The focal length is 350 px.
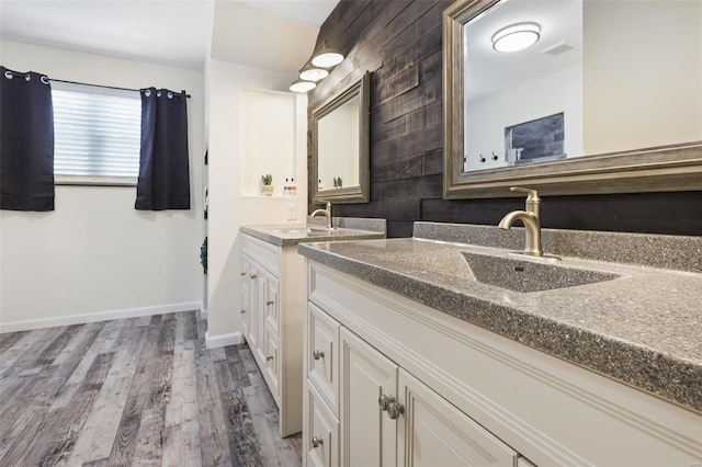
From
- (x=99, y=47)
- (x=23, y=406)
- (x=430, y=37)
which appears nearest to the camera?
(x=430, y=37)

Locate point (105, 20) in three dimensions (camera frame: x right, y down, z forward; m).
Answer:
(-1.81, -1.57, 2.56)

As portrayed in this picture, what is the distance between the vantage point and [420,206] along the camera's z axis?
1515mm

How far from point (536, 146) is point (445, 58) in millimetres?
519

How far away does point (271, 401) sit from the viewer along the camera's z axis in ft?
6.14

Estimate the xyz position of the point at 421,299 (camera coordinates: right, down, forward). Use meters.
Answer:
(0.13, 0.12, 0.64)

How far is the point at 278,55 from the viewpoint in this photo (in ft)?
8.58

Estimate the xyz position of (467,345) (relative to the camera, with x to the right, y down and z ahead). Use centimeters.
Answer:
(19, 18, 57)

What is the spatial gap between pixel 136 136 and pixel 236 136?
1.37m

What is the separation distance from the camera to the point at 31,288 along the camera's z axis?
3.03m

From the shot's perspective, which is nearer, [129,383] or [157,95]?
[129,383]

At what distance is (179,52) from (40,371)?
106 inches

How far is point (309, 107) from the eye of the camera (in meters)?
2.79

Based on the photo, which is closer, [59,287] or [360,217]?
[360,217]

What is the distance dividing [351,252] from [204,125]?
292cm

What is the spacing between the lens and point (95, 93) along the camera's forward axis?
3.16 m

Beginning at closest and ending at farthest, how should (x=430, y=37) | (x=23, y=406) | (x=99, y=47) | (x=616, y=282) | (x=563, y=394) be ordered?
(x=563, y=394), (x=616, y=282), (x=430, y=37), (x=23, y=406), (x=99, y=47)

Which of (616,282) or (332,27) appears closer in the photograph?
(616,282)

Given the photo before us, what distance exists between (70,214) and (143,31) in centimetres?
172

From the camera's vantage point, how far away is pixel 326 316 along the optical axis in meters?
1.09

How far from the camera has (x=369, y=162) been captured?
1.89m

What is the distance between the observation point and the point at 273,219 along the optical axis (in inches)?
111

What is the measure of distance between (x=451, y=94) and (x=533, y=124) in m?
0.35
